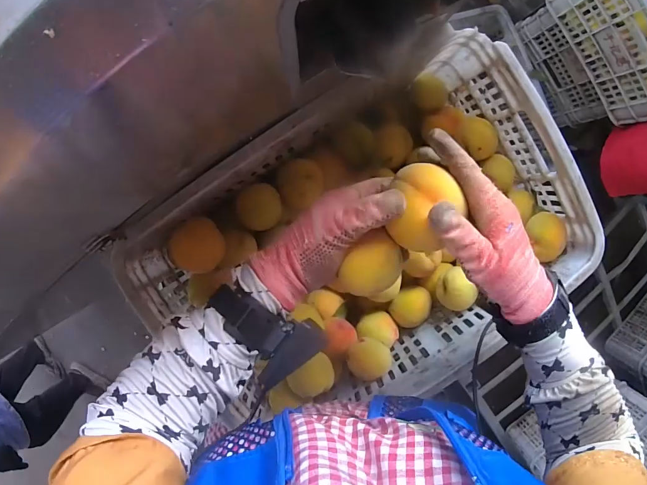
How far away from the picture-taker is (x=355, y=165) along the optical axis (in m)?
0.538

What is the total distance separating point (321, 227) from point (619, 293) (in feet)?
5.935

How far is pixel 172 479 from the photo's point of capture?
8.45 inches

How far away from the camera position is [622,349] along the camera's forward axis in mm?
1320

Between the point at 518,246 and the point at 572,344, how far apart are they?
0.109 metres

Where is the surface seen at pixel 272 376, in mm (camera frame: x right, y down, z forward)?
(-46, 123, 336)

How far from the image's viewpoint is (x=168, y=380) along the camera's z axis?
0.279 metres

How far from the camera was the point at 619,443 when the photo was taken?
23.7 cm

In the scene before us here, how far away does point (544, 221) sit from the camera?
0.463 metres

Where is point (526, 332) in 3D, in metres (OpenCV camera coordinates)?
(0.172, 0.077, 0.289)

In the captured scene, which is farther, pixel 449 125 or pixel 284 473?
pixel 449 125

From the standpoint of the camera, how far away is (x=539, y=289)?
28.0 cm

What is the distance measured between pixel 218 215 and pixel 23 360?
137.7 cm

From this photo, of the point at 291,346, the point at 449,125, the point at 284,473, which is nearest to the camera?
the point at 284,473

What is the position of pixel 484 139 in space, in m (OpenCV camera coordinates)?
(0.226, -0.142, 0.491)

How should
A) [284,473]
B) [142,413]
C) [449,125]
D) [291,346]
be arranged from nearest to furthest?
[284,473] → [142,413] → [291,346] → [449,125]

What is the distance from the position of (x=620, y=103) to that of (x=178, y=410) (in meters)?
0.967

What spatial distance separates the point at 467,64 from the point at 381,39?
8.75 inches

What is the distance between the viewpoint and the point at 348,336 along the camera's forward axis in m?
0.526

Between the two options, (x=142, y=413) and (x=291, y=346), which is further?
(x=291, y=346)

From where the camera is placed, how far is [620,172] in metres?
0.649

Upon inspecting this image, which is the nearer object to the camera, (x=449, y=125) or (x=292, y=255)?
(x=292, y=255)

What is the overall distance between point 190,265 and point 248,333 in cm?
22.5
